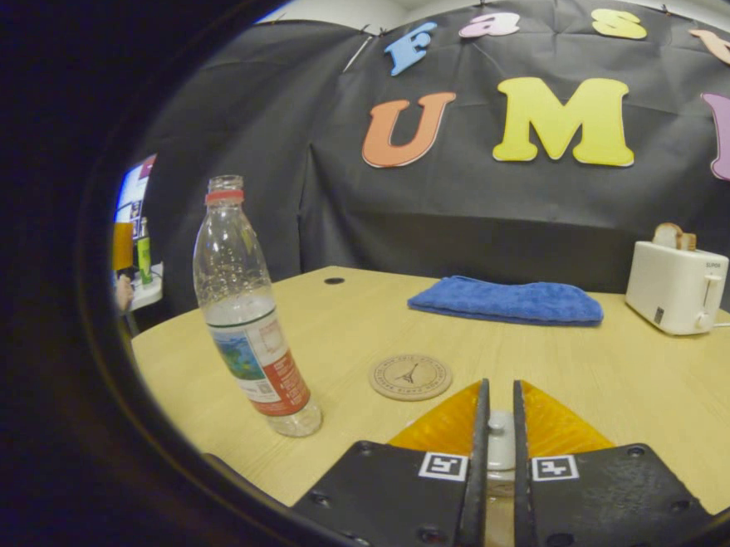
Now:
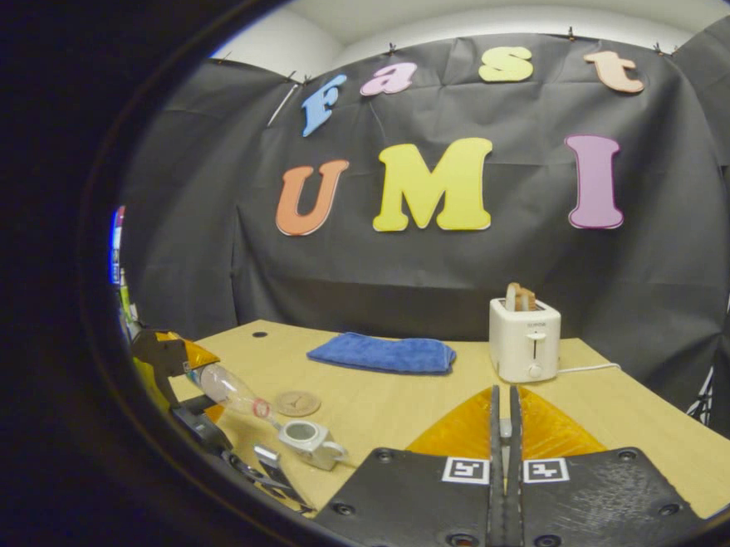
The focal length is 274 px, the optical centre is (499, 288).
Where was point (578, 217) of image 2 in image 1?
[719, 168]
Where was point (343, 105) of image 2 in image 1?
[439, 47]
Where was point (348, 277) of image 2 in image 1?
[459, 212]
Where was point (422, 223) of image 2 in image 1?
[555, 154]
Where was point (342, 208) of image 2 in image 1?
[450, 138]
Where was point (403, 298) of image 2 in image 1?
[529, 237]
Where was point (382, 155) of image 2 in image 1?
[501, 86]
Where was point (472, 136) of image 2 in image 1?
[604, 77]
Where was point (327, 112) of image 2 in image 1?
[420, 53]
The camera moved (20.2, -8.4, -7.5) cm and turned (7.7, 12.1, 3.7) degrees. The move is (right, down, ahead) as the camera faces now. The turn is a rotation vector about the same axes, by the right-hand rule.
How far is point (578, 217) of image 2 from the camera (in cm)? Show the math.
Match in image 1: (719, 168)
Lens distortion: too large to triangulate
Depth ≈ 67.8 cm
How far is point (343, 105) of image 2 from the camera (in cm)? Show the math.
Match in image 1: (439, 47)
Lens distortion: too large to triangulate
Depth ≈ 68.4 cm
